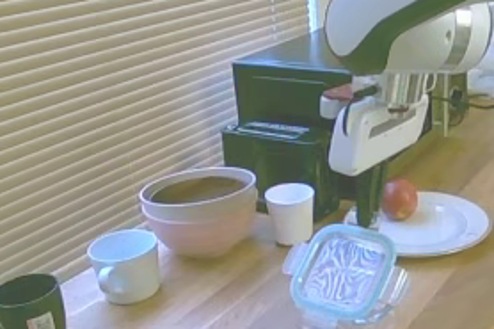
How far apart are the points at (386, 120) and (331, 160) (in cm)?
9.2
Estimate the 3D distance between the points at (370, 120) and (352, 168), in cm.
5.9
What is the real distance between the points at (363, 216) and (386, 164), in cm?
7.5
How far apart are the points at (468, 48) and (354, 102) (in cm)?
13.9
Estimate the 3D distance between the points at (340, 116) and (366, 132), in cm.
3.6
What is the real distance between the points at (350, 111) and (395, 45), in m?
0.129
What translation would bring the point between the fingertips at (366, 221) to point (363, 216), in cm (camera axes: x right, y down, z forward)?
-0.5, -0.7, -1.2
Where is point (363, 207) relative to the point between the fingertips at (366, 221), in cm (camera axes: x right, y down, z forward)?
-0.6, -1.8, -1.9
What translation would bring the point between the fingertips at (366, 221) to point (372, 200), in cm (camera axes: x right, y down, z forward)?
0.5, -2.7, -3.3
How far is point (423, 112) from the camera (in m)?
0.938
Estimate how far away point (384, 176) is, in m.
0.918
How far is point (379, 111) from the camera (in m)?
0.824
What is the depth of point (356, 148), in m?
0.803
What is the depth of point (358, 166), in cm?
82.0
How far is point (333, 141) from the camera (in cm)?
81.2
